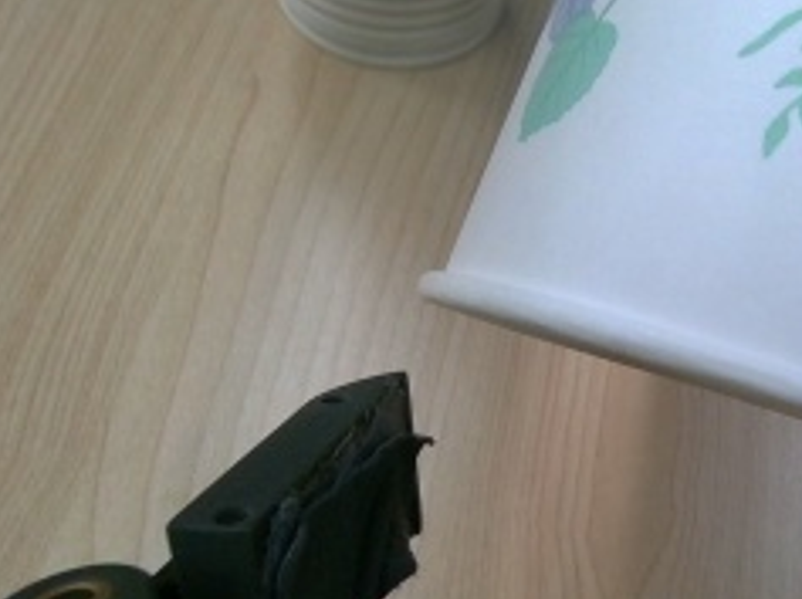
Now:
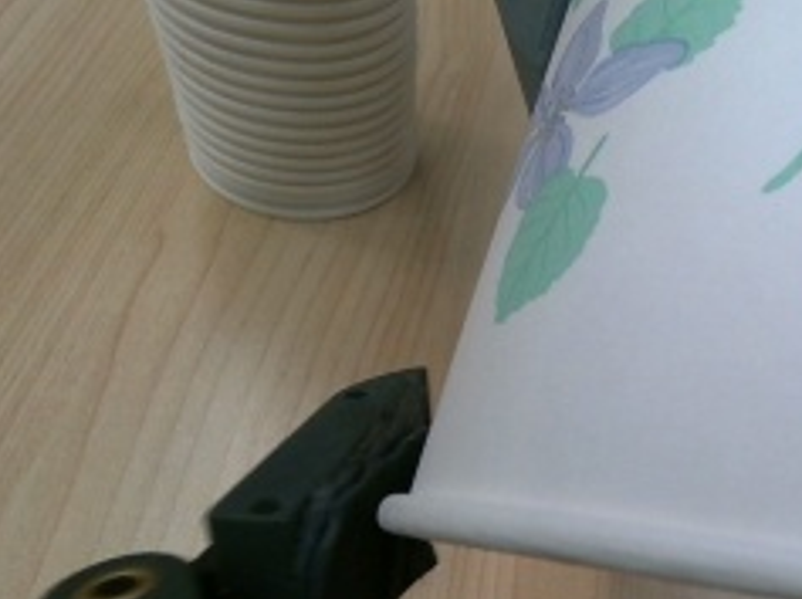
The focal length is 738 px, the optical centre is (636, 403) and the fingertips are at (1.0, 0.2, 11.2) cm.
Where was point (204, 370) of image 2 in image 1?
[305, 219]
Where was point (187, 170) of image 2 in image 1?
[277, 13]
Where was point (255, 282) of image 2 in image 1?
[348, 131]
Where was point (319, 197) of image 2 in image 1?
[406, 44]
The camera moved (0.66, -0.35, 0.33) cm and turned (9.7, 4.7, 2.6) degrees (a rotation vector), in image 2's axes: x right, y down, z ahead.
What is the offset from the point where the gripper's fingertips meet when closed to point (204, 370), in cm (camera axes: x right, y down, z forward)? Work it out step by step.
Match in image 1: (305, 219)
Lens distortion: small
Corrected for the turn = (305, 219) rotated by (-9.7, -4.7, -2.6) degrees = (234, 359)
Parallax in x = 234 - 204 = 30 px
Pixels from centre = 234 - 636 = -402 px
Depth = (focal length * move right - pixels from centre * move ahead) / parallax = (738 * 0.66 - (-402) * 0.33) / 30 = (487.08 - (-132.66)) / 30 = 619.74 / 30 = 20.7 cm
Right of the camera = (x - centre x) * depth / focal length = (204 - 636) * 20.7 / 738 = -12.1 cm
Down from the camera = (y - centre y) * depth / focal length = (370 - 403) * 20.7 / 738 = -0.9 cm
From the fingertips = (right, down, depth) - fingertips = (-12.1, -0.9, 20.7) - (1.0, 0.2, 11.2) = (-13.1, -1.1, 9.5) cm
If I closed now, would that point be between the fingertips? no
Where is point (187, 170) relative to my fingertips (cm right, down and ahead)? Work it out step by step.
Match in image 1: (277, 13)
Lens distortion: small
Corrected for the turn = (277, 13) rotated by (-9.7, -4.7, -2.6) degrees = (213, 165)
Parallax in x = 213 - 187 = 26 px
Pixels from centre = 213 - 636 = -423 px
Depth = (focal length * move right - pixels from centre * move ahead) / parallax = (738 * 0.66 - (-423) * 0.33) / 26 = (487.08 - (-139.59)) / 26 = 626.67 / 26 = 24.1 cm
Right of the camera ~ -14.8 cm
Down from the camera ~ -7.7 cm
From the fingertips = (right, down, depth) - fingertips = (-14.8, -7.7, 24.1) - (1.0, 0.2, 11.2) = (-15.8, -7.9, 12.9) cm
If I closed now, would that point be between the fingertips? no
